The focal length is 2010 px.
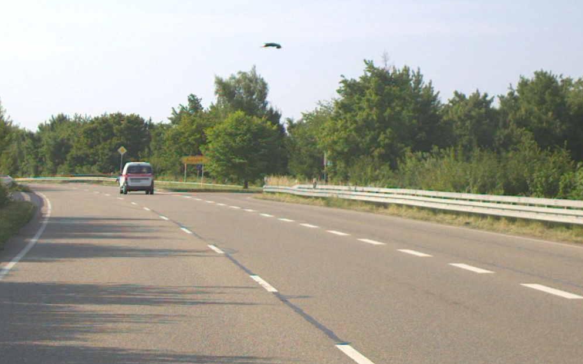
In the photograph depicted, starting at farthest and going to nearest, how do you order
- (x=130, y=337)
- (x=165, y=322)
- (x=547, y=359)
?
1. (x=165, y=322)
2. (x=130, y=337)
3. (x=547, y=359)

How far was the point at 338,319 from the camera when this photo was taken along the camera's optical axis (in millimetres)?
21125

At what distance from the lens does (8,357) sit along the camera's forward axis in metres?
16.4

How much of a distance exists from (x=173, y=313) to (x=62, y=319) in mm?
1571

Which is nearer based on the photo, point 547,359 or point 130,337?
point 547,359

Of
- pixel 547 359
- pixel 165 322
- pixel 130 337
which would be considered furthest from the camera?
pixel 165 322

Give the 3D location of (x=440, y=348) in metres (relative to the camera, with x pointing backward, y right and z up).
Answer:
(-17.96, 1.32, -1.47)

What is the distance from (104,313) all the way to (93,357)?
5077 millimetres

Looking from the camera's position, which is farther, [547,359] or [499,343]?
[499,343]

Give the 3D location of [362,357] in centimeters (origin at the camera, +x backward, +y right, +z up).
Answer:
(-1699, 60, -147)

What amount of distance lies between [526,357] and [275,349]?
2171 mm

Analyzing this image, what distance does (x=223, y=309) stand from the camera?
2244 cm

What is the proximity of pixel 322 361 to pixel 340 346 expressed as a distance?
1.33m

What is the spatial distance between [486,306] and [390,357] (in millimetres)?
6932

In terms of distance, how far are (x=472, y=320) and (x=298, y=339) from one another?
337 centimetres

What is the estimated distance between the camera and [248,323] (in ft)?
66.9

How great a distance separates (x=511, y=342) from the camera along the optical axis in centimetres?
1872

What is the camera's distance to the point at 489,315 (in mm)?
22539

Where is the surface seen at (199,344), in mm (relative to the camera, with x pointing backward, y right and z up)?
(-17850, -818, -1442)

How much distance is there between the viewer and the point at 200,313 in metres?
21.9

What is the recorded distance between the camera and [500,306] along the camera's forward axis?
23.9 m

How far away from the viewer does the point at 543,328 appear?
20.5 metres
